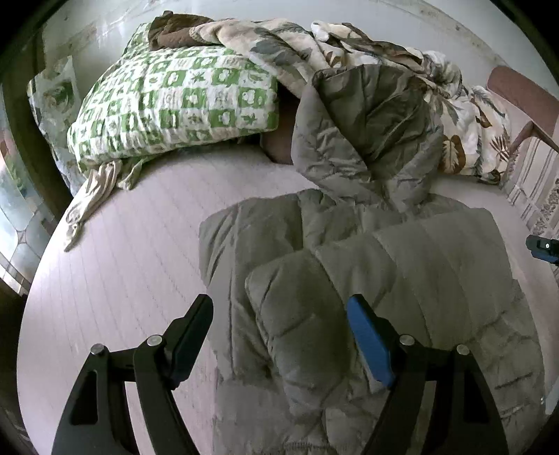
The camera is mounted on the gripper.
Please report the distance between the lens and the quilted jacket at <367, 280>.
17.5 centimeters

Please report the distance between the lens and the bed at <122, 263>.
26.0 centimeters

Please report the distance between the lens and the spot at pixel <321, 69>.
24.8 centimeters

